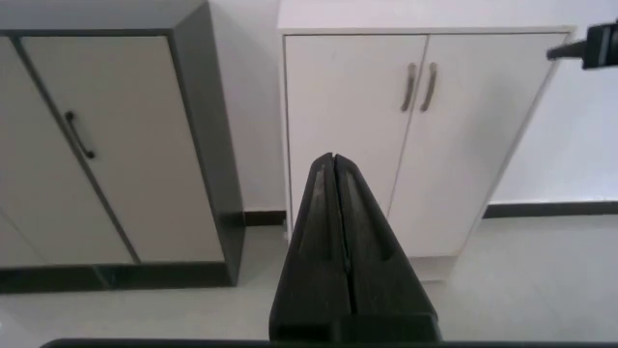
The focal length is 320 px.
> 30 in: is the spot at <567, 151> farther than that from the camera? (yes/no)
yes
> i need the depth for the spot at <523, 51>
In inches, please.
21.4
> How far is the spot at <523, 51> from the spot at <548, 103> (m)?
0.517
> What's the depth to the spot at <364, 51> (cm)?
53.7
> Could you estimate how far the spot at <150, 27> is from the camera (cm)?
51.2
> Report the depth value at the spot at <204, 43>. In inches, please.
26.7
